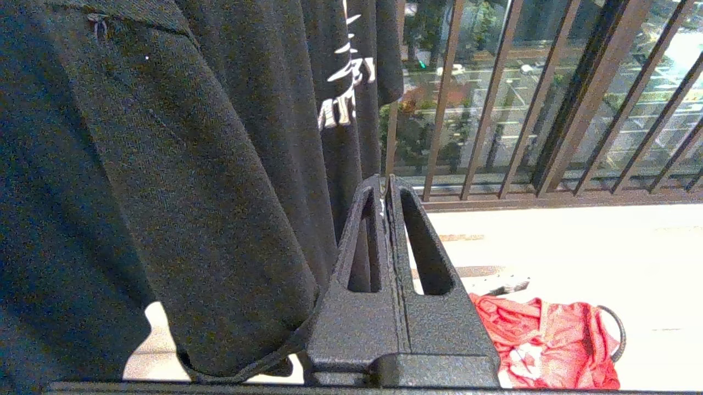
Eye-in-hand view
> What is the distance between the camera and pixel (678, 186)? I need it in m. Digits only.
1.203
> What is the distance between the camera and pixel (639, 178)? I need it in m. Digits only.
1.190
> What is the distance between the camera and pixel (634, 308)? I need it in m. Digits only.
1.251
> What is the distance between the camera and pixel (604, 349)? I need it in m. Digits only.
0.768
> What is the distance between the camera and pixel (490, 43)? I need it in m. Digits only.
0.855
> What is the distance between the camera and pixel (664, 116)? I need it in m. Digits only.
1.003
